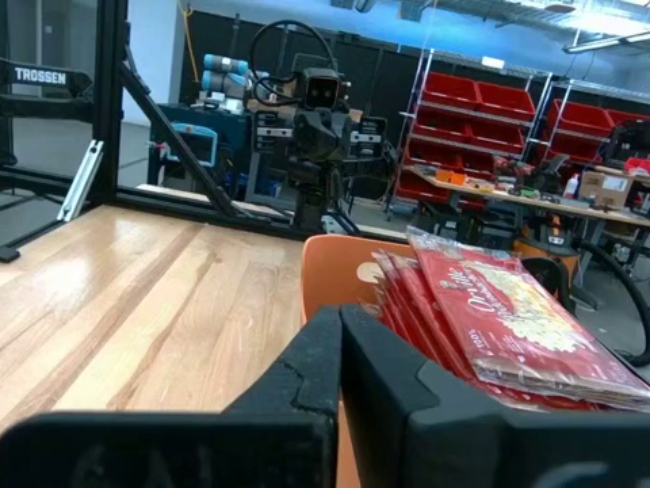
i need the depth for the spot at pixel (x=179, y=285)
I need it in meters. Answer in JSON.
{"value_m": 0.511}
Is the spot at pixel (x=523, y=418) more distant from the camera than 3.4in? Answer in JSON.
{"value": false}
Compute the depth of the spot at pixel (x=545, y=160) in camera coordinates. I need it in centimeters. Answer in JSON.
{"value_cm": 399.1}
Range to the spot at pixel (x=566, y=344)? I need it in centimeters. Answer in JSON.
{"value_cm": 26.8}
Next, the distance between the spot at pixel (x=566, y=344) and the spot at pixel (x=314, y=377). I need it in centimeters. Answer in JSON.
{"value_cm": 24.9}
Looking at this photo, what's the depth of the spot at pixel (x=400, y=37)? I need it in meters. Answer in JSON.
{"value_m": 4.131}
